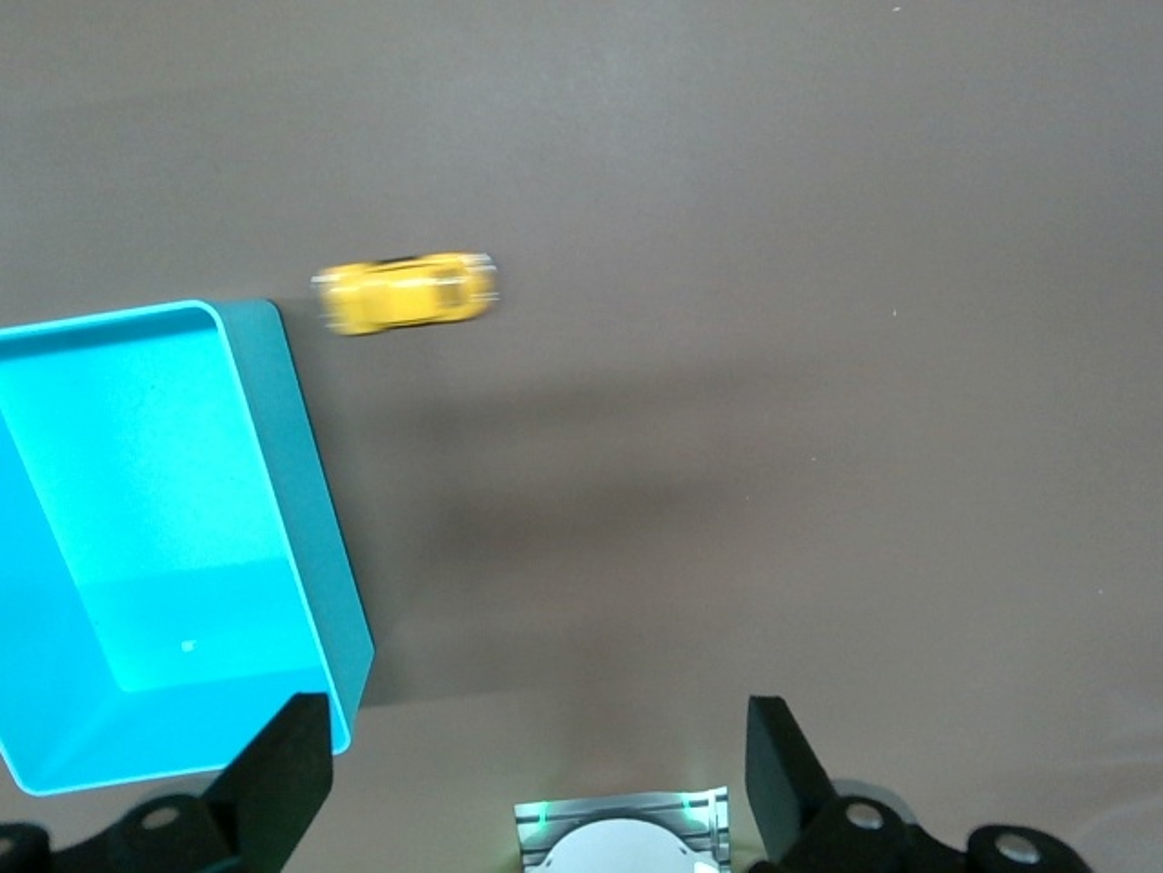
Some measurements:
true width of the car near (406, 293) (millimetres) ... 45
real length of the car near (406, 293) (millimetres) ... 124
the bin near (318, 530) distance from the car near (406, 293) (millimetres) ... 178
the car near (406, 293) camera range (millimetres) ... 497
